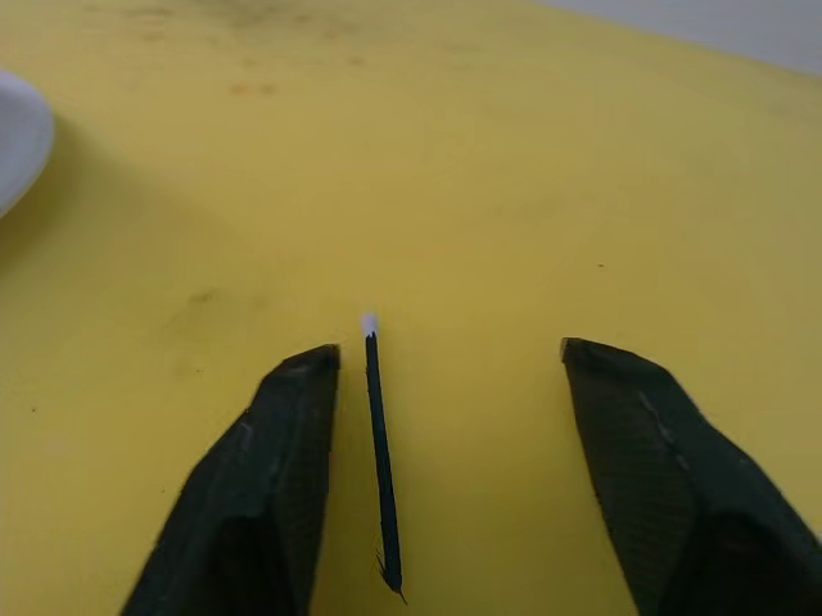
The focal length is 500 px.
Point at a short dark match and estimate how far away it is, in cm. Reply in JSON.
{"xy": [379, 462], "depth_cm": 9.3}
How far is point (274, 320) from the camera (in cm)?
11.5
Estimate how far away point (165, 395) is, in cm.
10.1
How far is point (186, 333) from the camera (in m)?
0.112
